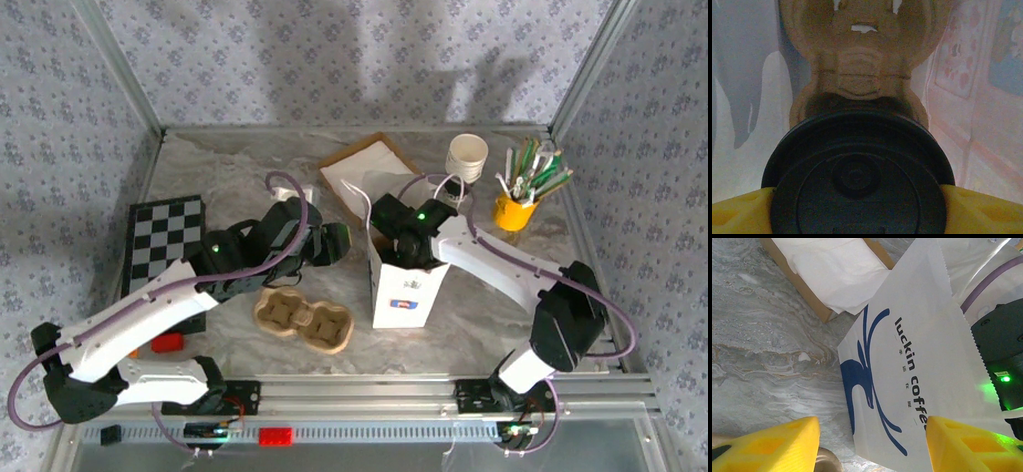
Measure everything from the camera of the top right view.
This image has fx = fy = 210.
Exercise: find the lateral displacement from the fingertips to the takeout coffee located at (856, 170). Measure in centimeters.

0.1 to the left

